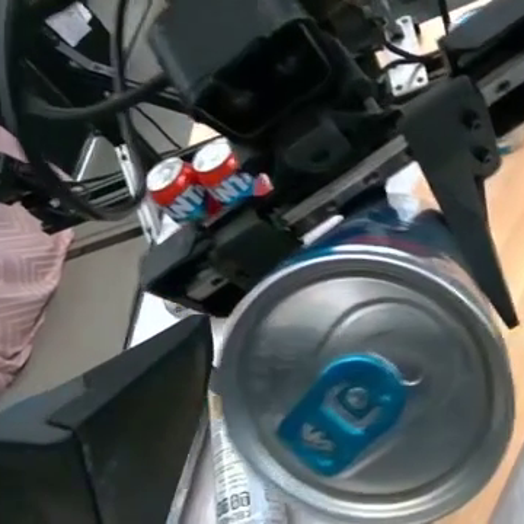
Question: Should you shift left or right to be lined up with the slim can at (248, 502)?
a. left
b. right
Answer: a

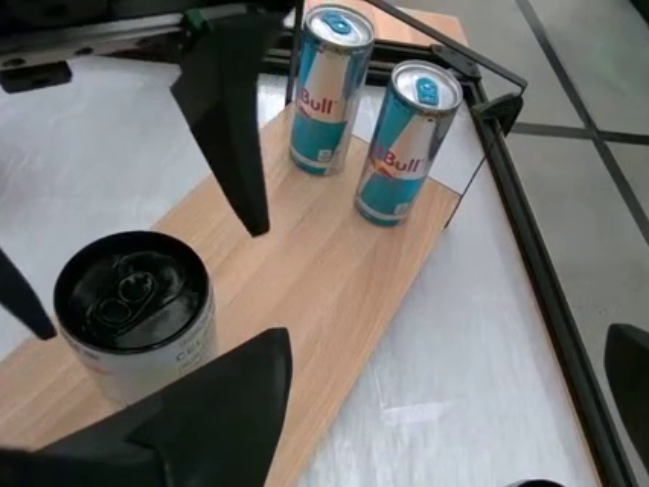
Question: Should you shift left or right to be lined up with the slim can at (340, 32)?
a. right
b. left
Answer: b

